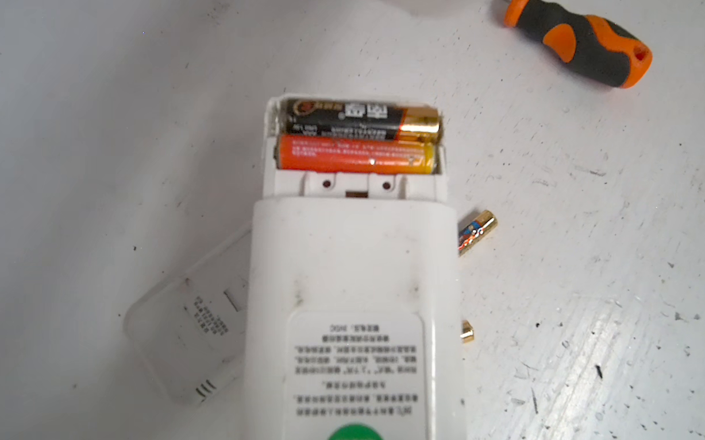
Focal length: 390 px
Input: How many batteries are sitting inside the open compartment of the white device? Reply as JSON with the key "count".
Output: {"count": 2}
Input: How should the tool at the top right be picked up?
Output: Grasp it firmly around the orange and black handle.
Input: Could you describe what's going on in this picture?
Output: A white handheld device, which looks like a remote control, is seen from the back with its battery compartment open. A loose cover lies beside it, and more batteries peek out from behind it. The handle of an orange and black tool rests on the pale, scuffed surface in the upper right.
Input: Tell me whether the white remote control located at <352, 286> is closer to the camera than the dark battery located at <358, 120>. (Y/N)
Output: Y.
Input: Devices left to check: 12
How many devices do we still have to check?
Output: There are 12 devices left to check.
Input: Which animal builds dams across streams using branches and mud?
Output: The beaver
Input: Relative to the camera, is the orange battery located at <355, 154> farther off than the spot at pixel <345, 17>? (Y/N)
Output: N.
